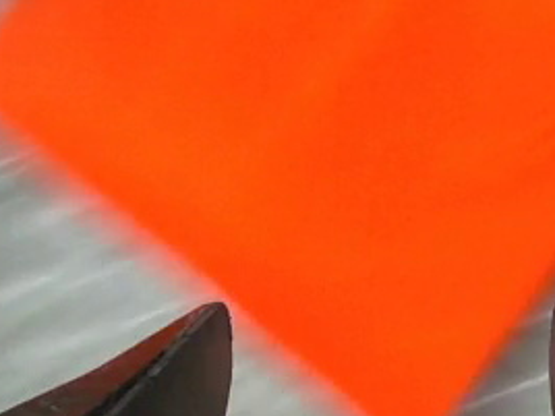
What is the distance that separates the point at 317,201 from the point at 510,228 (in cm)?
7.4

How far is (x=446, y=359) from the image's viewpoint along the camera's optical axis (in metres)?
0.291

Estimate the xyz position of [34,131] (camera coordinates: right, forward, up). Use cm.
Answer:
(-9.9, 35.9, 3.2)

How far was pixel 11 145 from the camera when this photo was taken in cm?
37.2

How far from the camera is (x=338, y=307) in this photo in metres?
0.308

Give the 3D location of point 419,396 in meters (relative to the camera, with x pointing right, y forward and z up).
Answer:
(0.052, 0.295, -0.069)

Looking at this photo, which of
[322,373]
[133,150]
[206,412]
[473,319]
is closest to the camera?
[206,412]

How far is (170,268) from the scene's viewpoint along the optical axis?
0.345 metres

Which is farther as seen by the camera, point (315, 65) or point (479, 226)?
point (315, 65)

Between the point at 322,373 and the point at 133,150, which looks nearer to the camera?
the point at 322,373

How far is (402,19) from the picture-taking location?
309mm

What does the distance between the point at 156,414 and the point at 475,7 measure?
233 millimetres

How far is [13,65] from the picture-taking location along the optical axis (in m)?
0.364

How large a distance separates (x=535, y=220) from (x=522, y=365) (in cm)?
5.7

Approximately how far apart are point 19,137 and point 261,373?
0.142 meters

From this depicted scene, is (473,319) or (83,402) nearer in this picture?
(83,402)

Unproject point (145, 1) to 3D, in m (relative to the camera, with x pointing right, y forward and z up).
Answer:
(-0.052, 0.344, 0.084)

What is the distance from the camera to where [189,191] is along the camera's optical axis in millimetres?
336

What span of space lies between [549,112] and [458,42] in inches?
1.72

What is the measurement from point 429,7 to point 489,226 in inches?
3.41

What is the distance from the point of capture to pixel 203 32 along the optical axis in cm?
33.5

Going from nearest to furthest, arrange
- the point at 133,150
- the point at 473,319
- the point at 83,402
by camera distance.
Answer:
the point at 83,402 → the point at 473,319 → the point at 133,150

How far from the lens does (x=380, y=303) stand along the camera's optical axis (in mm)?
303
